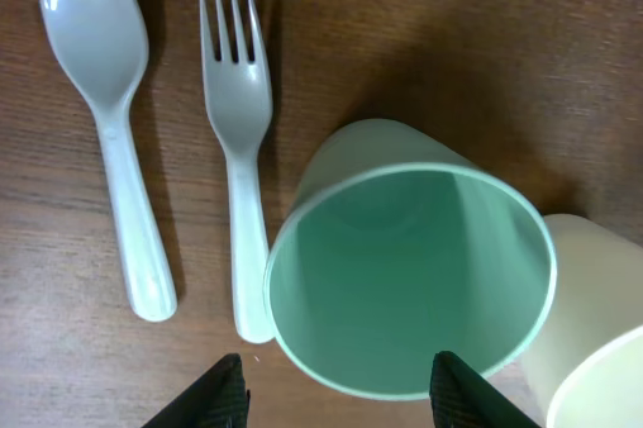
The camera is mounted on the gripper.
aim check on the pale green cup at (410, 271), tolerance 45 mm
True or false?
true
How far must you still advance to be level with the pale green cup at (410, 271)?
7 cm
